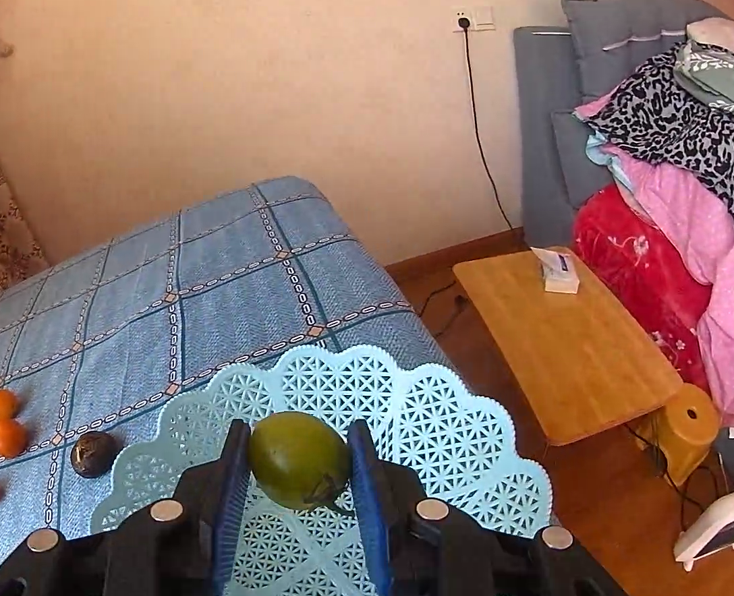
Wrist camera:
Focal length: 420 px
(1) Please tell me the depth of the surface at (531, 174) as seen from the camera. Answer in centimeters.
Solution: The camera is 142.1 cm from the surface at (531, 174).
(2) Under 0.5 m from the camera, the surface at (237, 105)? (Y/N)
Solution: N
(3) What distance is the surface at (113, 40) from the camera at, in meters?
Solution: Around 0.823 m.
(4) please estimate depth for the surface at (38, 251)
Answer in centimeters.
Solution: 100.1 cm, roughly.
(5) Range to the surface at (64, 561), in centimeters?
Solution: 4.9 cm.
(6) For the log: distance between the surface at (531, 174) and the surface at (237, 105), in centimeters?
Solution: Around 104.4 cm, point to point.
